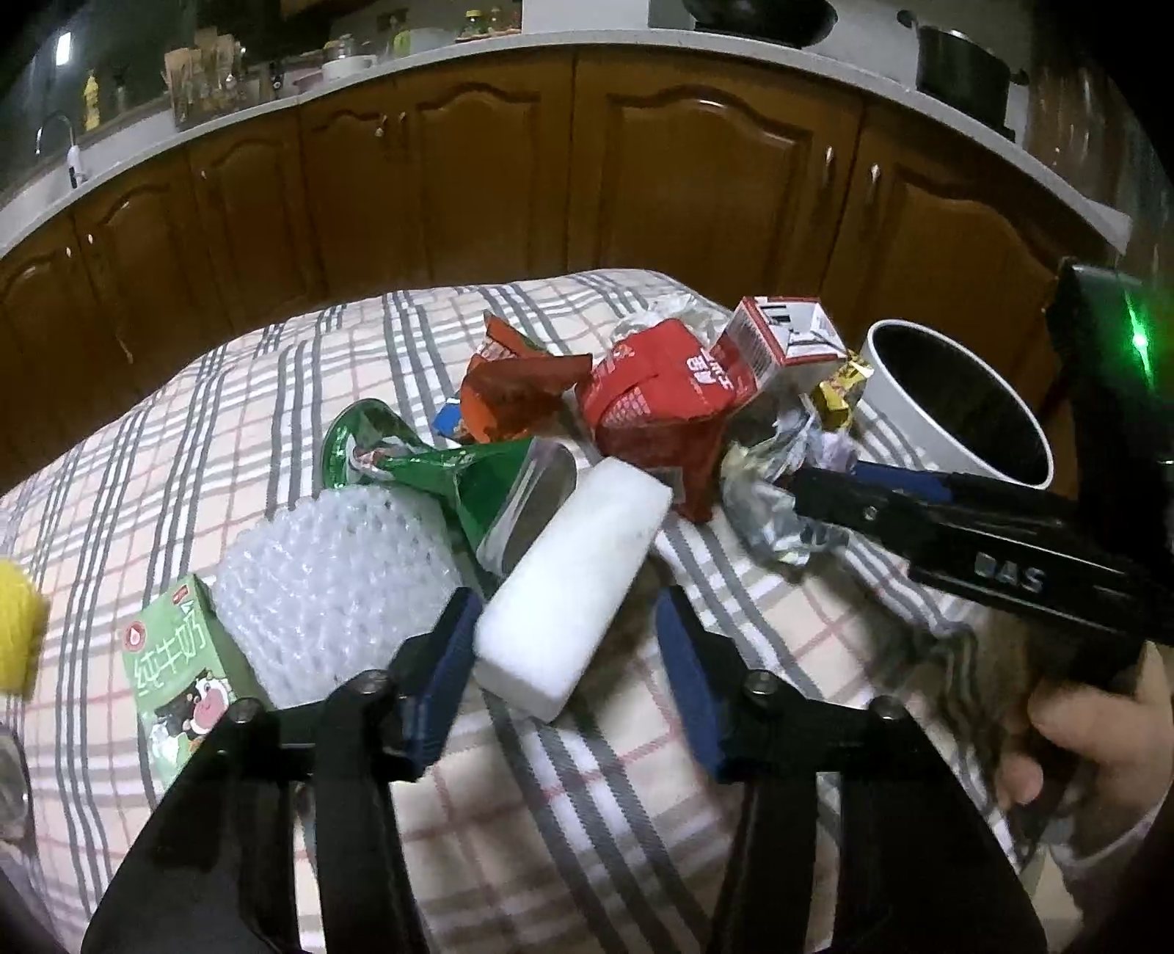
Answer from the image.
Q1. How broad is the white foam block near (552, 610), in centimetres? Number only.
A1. 2.8

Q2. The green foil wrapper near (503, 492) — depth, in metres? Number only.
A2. 0.122

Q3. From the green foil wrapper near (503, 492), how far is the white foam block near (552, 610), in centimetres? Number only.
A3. 3.5

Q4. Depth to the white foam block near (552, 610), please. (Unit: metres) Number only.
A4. 0.107

